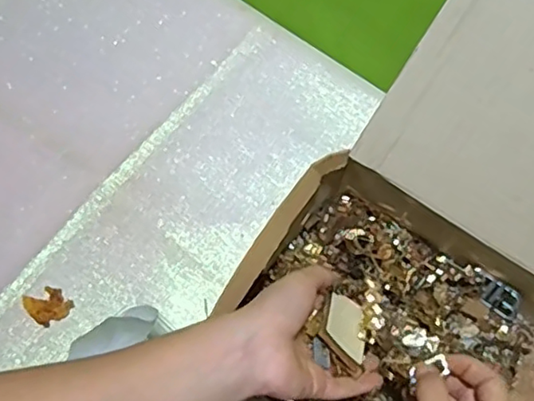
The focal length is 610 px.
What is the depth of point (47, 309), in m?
0.55
